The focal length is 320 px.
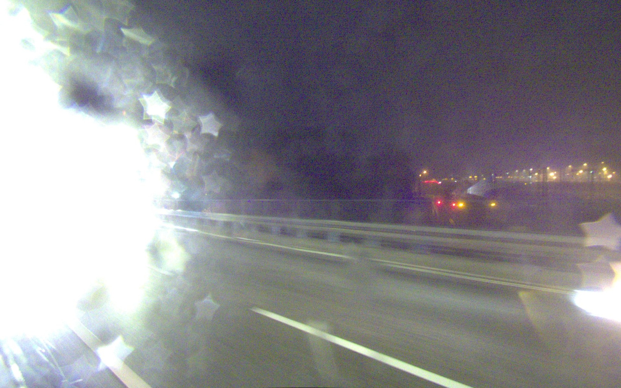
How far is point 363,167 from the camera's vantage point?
66.8 m

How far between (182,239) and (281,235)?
3.60 m

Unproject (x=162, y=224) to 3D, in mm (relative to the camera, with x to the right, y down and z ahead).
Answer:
(-8047, 1703, 18093)

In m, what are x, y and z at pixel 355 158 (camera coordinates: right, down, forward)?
(11.12, -7.40, 71.68)

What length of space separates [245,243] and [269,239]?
2.58 ft

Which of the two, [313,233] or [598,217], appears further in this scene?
[313,233]

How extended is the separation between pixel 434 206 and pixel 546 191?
58379 mm

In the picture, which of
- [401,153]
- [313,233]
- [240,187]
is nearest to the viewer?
[313,233]

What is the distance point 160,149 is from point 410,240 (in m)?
39.0

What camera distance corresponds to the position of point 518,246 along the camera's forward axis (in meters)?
5.81

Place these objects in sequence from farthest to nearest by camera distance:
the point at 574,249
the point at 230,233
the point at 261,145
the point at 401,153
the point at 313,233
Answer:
the point at 401,153 → the point at 261,145 → the point at 230,233 → the point at 313,233 → the point at 574,249

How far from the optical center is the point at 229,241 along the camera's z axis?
11080 mm

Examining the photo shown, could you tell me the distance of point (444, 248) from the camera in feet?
24.7

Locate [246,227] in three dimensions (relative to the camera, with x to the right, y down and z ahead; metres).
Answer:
(-2.45, 1.41, 13.37)

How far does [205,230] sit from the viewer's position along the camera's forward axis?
45.0 ft

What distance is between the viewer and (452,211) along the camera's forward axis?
955 cm

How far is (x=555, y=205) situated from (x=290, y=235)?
724cm

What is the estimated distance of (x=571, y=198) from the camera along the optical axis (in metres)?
7.57

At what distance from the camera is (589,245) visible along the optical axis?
17.1 ft

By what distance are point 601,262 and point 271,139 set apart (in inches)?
2108

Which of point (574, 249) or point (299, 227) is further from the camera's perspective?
point (299, 227)

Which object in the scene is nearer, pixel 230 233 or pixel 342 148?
pixel 230 233

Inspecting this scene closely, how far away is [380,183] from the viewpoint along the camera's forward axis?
157 ft
